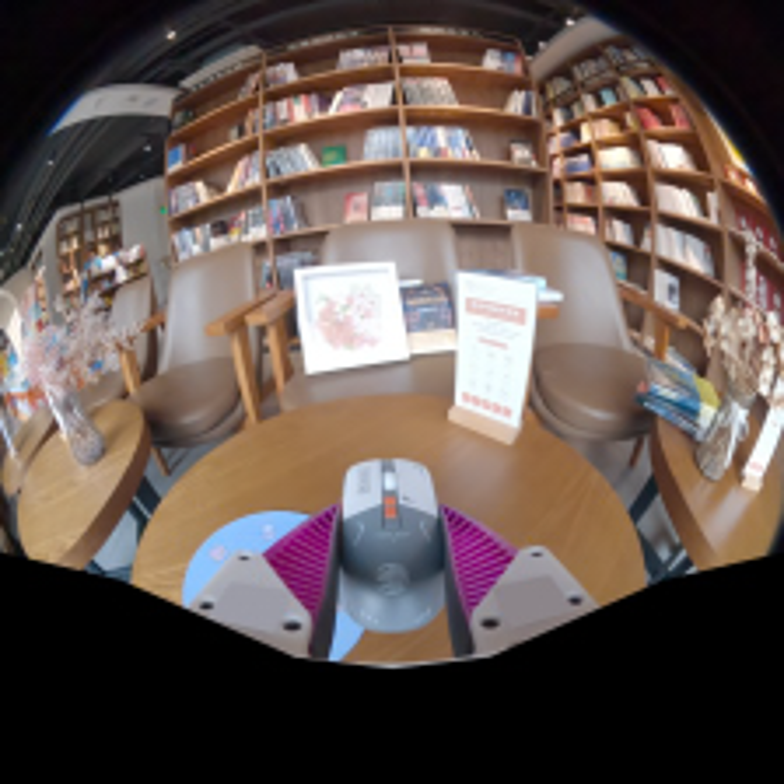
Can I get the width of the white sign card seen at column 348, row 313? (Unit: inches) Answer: I'd say 11.5 in.
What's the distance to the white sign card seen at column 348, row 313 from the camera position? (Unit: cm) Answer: Its depth is about 82.1 cm.
